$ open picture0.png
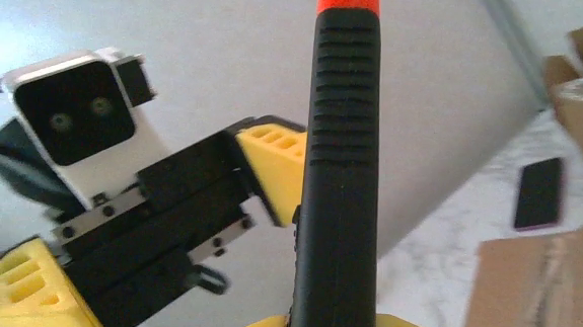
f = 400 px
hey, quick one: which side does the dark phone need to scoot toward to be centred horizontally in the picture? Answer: left
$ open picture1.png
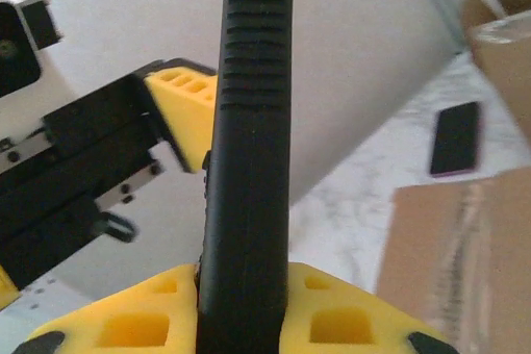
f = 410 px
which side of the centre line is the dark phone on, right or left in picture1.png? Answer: right
